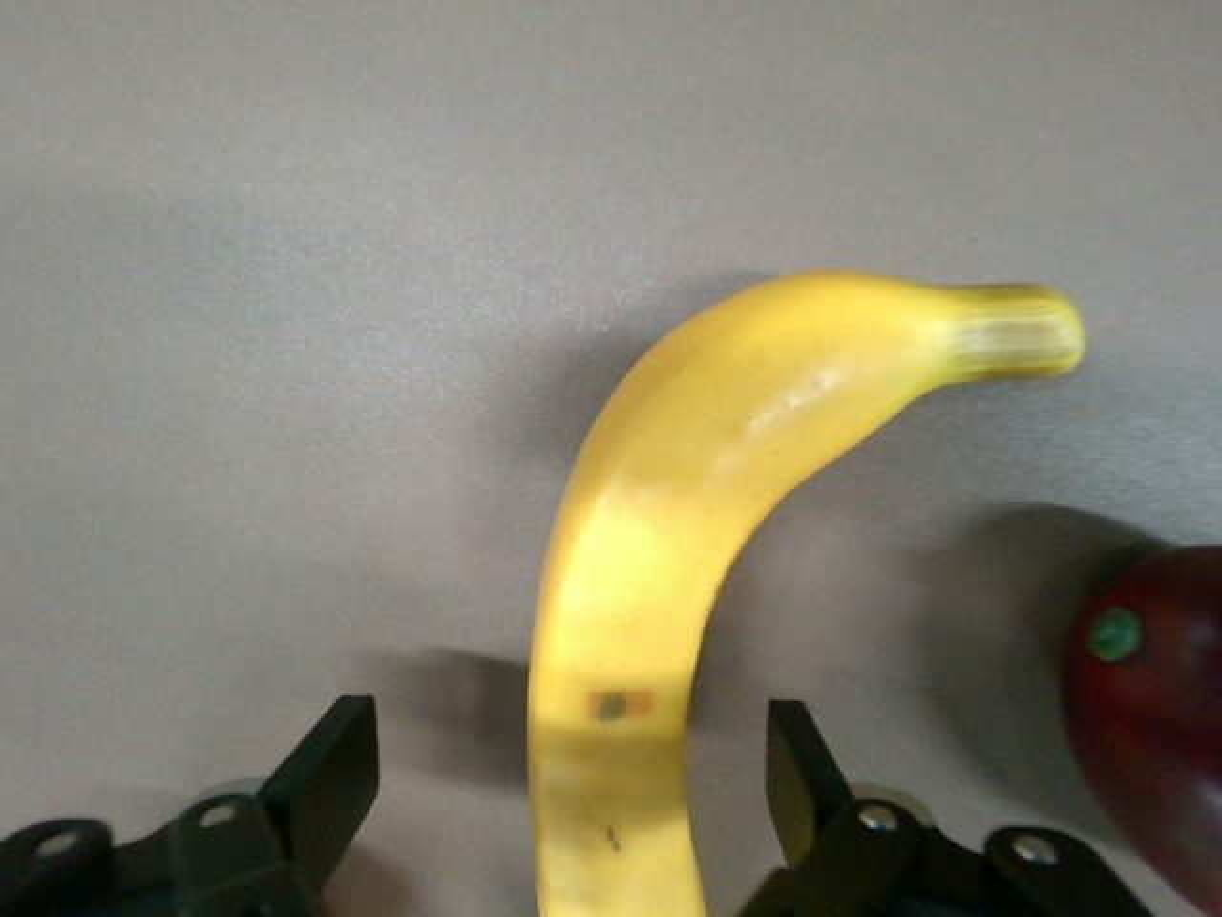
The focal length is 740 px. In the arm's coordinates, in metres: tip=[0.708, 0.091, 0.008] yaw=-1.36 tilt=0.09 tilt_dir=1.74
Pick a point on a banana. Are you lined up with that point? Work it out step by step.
Banana: pixel (766, 386)
Going straight down, the gripper lands at: (570, 746)
Error right in the image ≈ 0.040 m
Error up in the image ≈ 0.078 m
Image right, in the arm's axes = (cos(yaw), sin(yaw)) = (cos(-1.36), sin(-1.36)) = (0.209, -0.978)
Image up, in the arm's axes = (-sin(yaw), cos(yaw)) = (0.978, 0.209)
Move = error right * image right + error up * image up = 0.040 * (0.209, -0.978) + 0.078 * (0.978, 0.209) = (0.085, -0.023) m
New position = tip + move = (0.708, 0.091) + (0.085, -0.023) = (0.793, 0.068) m
Length of the move = sqrt(0.085^2 + (-0.023)^2) = 0.088 m
Lined up (within 0.02 m)? 0.088 >= 0.02, so no
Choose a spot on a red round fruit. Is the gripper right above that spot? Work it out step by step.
Red round fruit: pixel (1142, 658)
Going straight down, the gripper lands at: (570, 746)
Error right in the image ≈ 0.103 m
Error up in the image ≈ 0.032 m
Image right, in the arm's axes = (cos(yaw), sin(yaw)) = (cos(-1.36), sin(-1.36)) = (0.209, -0.978)
Image up, in the arm's axes = (-sin(yaw), cos(yaw)) = (0.978, 0.209)
Move = error right * image right + error up * image up = 0.103 * (0.209, -0.978) + 0.032 * (0.978, 0.209) = (0.053, -0.094) m
New position = tip + move = (0.708, 0.091) + (0.053, -0.094) = (0.761, -0.003) m
Length of the move = sqrt(0.053^2 + (-0.094)^2) = 0.108 m
Lined up (within 0.02 m)? 0.108 >= 0.02, so no
